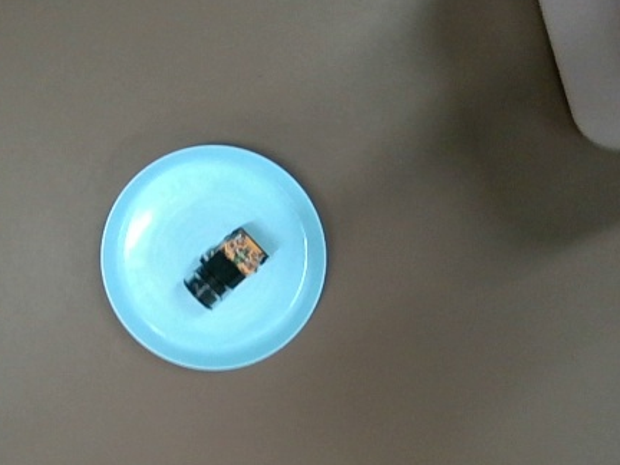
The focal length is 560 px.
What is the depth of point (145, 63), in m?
0.437
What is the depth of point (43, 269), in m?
0.474
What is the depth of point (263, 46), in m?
0.437
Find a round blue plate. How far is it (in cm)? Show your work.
Location: (201, 193)
Opposite edges: (101, 257), (325, 257)
Apparent size = 325 - 101 = 224 px
Physical size ≈ 18.5 cm
Distance from the camera = focal length * physical size / apparent size = 560 * 18.5 / 224 = 46.2 cm
